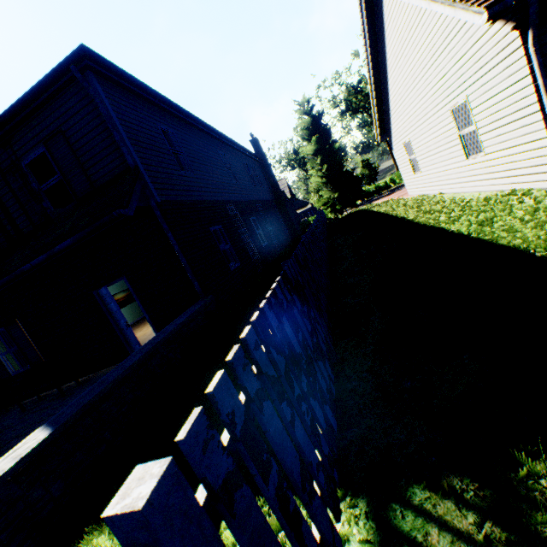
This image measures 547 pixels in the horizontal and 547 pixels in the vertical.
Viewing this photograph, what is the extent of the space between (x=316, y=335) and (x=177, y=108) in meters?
9.90

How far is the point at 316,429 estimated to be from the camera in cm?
177

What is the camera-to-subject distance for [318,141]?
31094 millimetres

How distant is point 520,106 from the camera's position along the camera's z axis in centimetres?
539

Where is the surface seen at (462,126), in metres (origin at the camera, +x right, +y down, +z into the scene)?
(5.42, -4.22, 7.83)

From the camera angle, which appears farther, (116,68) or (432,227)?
(116,68)

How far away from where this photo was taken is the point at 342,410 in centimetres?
255

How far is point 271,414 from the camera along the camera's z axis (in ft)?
4.24

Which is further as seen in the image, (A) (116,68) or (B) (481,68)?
(A) (116,68)

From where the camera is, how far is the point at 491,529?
1363 millimetres

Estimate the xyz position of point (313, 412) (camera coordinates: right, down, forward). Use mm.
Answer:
(274, 956, 1883)

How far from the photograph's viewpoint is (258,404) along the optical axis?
122 cm

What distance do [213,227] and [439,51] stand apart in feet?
26.0

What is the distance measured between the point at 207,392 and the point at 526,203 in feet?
23.1

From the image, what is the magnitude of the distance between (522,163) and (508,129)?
81 centimetres

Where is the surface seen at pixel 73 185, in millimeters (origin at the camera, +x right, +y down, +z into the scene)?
(-5198, -2272, 7094)

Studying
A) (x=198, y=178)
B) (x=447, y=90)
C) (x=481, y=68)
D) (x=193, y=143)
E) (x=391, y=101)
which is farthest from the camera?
(x=391, y=101)

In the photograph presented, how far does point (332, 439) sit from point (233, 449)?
1.28 meters

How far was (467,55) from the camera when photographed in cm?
619

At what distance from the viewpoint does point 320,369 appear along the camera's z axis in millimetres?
2480

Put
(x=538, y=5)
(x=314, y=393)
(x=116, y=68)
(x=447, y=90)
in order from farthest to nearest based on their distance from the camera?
1. (x=447, y=90)
2. (x=116, y=68)
3. (x=538, y=5)
4. (x=314, y=393)

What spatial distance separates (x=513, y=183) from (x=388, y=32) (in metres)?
7.04

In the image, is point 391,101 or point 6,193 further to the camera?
point 391,101
